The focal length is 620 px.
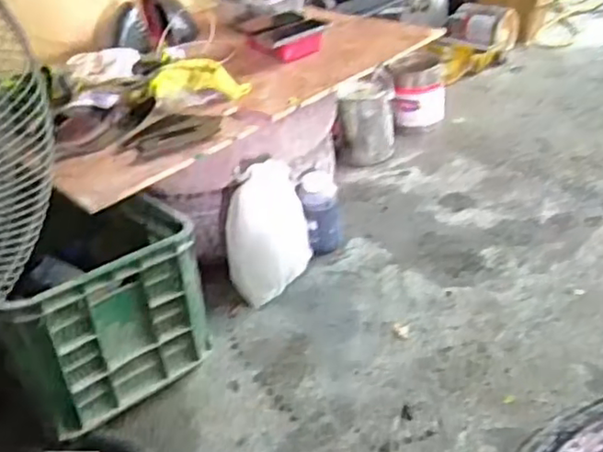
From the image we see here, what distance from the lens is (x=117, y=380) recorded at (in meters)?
1.119

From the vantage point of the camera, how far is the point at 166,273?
3.637 feet

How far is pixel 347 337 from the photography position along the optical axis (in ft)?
4.210

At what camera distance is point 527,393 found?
1.127 meters

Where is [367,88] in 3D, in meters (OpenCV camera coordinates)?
(0.202, -0.423, 1.910)

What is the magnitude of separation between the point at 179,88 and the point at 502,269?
823mm

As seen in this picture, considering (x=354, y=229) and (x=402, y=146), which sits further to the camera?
(x=402, y=146)

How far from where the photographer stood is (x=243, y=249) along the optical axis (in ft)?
4.450

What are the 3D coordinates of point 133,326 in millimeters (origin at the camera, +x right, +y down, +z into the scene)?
(-299, 179, 1106)

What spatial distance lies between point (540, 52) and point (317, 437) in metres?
2.053

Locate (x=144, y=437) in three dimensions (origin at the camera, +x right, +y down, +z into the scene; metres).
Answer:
(-0.289, 0.391, 1.145)

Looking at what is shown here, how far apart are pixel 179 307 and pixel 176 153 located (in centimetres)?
28.5

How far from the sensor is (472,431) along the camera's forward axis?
1.072 metres

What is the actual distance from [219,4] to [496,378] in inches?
48.18

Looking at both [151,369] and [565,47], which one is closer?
[151,369]

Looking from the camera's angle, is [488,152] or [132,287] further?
[488,152]

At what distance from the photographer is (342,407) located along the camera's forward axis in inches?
44.68

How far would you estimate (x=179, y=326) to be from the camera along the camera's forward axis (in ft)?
3.833

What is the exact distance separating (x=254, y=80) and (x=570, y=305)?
0.849 metres

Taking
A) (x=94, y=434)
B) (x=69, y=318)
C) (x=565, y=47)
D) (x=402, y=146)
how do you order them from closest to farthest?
1. (x=69, y=318)
2. (x=94, y=434)
3. (x=402, y=146)
4. (x=565, y=47)

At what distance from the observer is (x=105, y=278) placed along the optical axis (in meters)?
1.041

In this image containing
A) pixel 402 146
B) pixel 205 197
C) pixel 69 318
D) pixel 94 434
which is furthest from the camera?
pixel 402 146

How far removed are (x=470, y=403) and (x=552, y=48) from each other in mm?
1933
